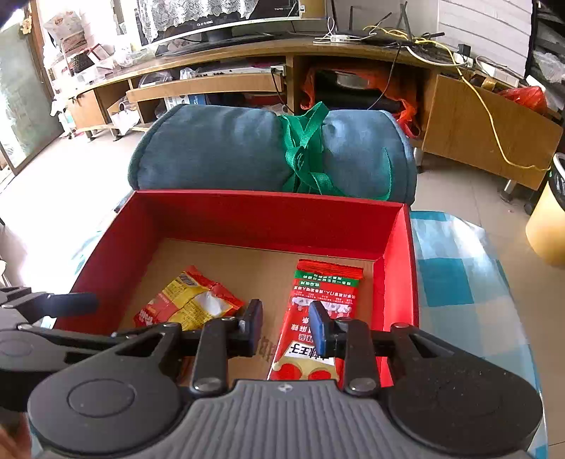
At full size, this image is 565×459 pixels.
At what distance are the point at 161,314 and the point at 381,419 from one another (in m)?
0.207

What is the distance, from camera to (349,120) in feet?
1.091

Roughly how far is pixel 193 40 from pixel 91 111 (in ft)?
2.341

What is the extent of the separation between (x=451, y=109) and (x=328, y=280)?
614 mm

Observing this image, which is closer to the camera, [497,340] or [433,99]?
[497,340]

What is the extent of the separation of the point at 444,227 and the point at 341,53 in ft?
1.866

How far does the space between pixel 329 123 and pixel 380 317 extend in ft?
0.877

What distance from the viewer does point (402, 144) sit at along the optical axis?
0.967 ft

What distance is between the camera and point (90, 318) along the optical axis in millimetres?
197

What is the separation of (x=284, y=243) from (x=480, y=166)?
680 mm

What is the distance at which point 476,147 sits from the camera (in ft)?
1.787

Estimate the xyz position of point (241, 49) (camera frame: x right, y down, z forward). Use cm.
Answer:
(-12.9, -58.6, 61.7)

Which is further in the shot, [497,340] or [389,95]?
[389,95]

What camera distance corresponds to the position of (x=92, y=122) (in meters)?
1.101

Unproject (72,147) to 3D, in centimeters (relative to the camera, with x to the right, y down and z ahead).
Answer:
(-154.8, -72.3, 134.8)

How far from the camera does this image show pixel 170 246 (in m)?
0.291

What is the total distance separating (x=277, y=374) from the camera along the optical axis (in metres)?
0.184

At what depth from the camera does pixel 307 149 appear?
0.943 feet

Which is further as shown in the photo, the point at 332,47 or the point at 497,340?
the point at 332,47

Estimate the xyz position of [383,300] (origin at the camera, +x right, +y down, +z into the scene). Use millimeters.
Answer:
(88, 49, 221)

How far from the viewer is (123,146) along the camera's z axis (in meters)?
1.125

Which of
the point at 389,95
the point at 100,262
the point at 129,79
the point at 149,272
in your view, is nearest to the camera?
the point at 100,262

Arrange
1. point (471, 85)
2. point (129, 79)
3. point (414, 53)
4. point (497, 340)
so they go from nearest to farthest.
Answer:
point (497, 340), point (471, 85), point (414, 53), point (129, 79)
